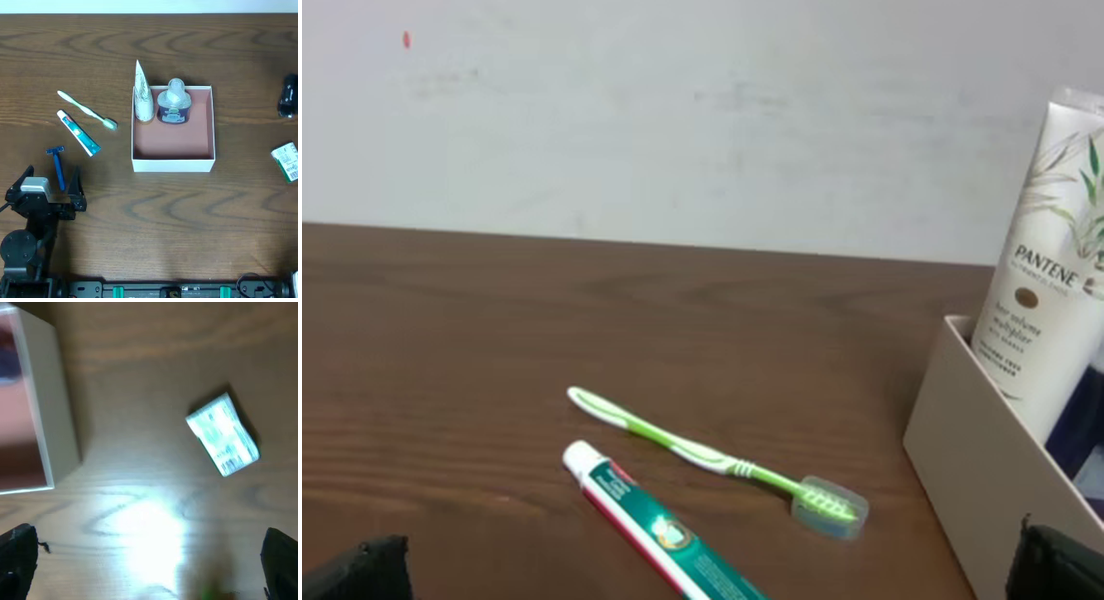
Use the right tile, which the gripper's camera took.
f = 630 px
Prompt: Where does the toothbrush at (715, 456) sit, left or right, with respect to the gripper?
Response: right

Prompt: What is the depth gap between the gripper fingertips and the toothbrush at (715, 456), along the approach direction only, in cm?
Response: 21.6 cm

